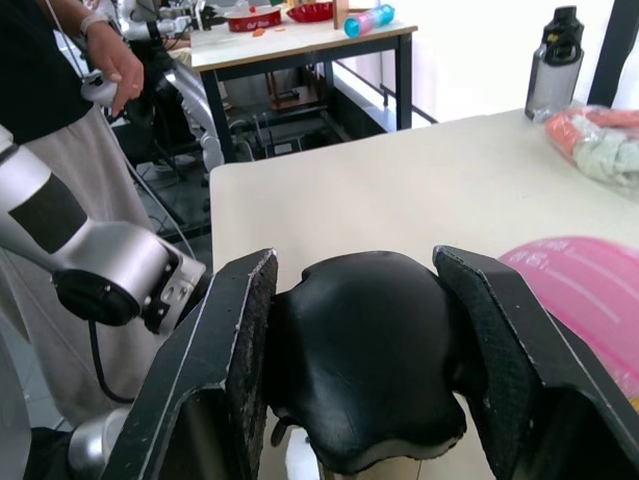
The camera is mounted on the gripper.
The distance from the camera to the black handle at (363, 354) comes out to 0.070 metres.
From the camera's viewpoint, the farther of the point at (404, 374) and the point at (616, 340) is the point at (616, 340).
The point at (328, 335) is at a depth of 0.073 metres.
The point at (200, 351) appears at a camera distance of 0.062 metres.
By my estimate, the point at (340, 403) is 0.067 metres from the camera.
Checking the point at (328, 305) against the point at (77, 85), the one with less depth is the point at (328, 305).
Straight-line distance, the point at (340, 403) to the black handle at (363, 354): 0.009 metres.
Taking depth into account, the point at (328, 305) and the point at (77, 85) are 0.863 metres apart.
